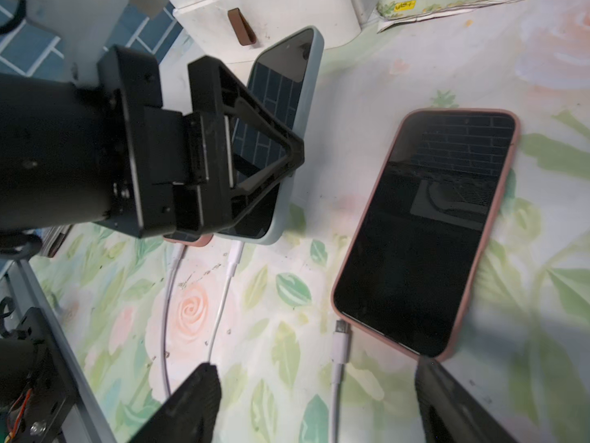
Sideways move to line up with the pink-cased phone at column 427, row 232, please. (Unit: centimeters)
right 7.0 cm
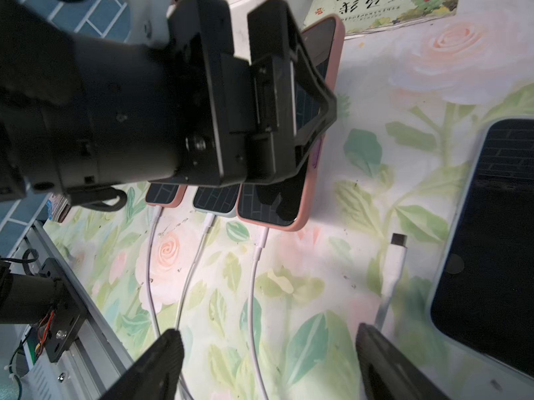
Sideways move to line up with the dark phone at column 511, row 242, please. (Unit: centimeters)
right 14.9 cm
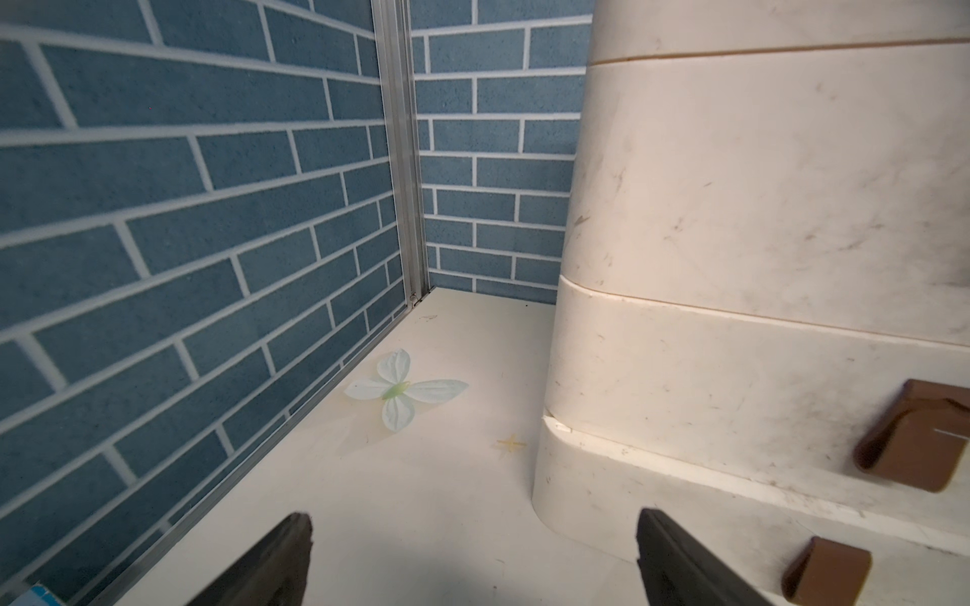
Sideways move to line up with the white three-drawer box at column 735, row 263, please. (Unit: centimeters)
right 9.9 cm
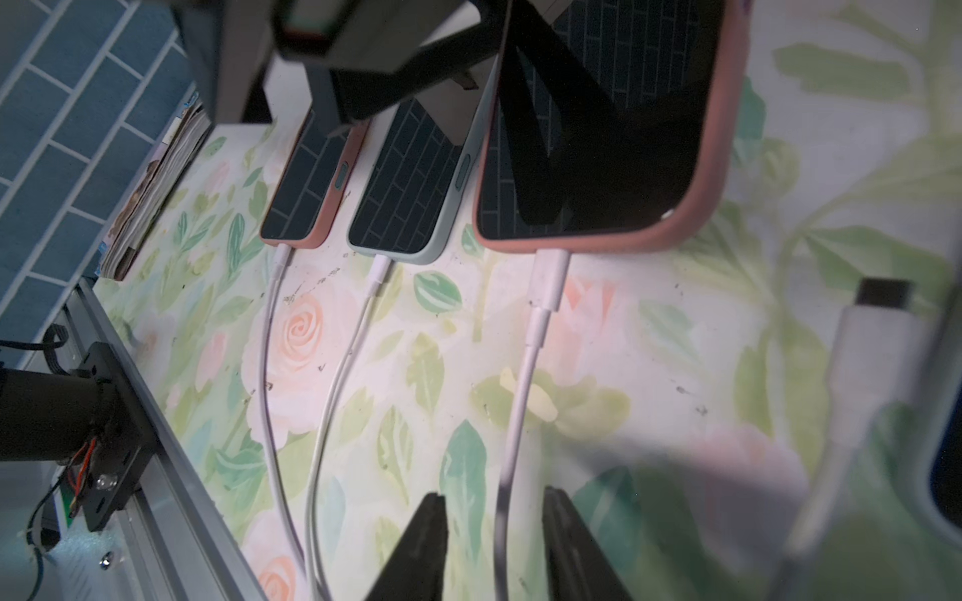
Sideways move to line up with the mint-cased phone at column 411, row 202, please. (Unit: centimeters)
left 4.4 cm
